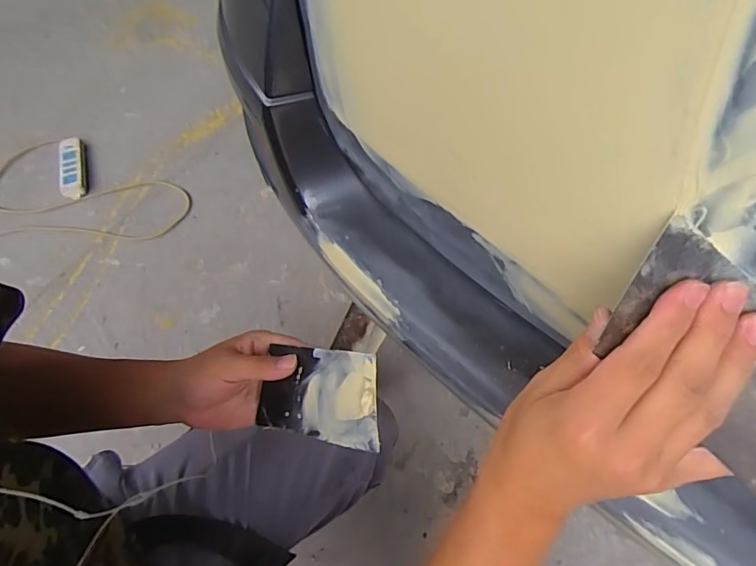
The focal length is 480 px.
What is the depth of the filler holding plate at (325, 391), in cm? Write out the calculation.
Opposite edges: (259, 398), (377, 398)
Physical span ≈ 9.5 cm
Span in pixels = 377 - 259 = 118 px
Distance = focal length * physical span / span in pixels = 480 * 9.5 / 118 = 38.6 cm
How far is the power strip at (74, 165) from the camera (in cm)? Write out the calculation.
Opposite edges: (71, 137), (75, 200)
Physical span ≈ 16.7 cm
Span in pixels = sqrt((75 - 71)^2 + (200 - 137)^2) = 63 px
Distance = focal length * physical span / span in pixels = 480 * 16.7 / 63 = 127.2 cm
